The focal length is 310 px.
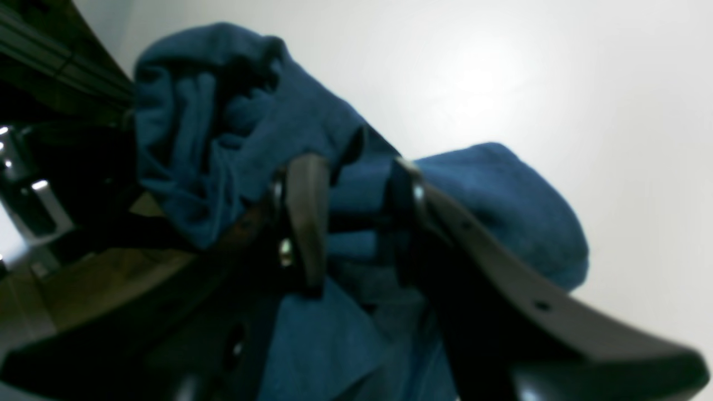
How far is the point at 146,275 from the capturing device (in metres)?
1.157

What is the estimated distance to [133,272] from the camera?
1166 mm

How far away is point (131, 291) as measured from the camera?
115.8cm

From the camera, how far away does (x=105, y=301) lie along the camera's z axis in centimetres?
116.7

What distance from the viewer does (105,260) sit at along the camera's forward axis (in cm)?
119.1

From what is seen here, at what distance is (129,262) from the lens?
117.5 centimetres

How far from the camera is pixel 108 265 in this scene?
118.7 cm
